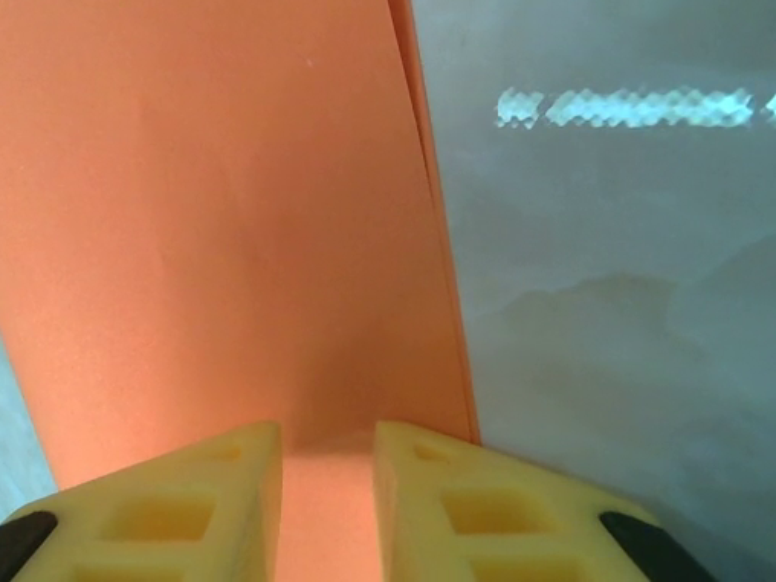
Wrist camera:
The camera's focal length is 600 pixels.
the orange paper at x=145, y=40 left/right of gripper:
left
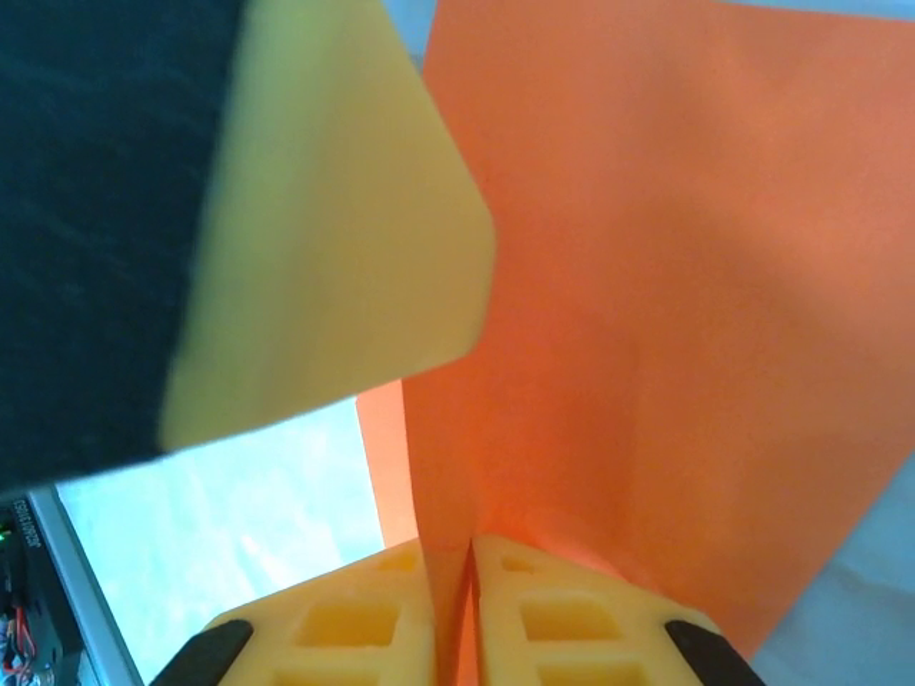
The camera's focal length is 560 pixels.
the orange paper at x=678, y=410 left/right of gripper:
right
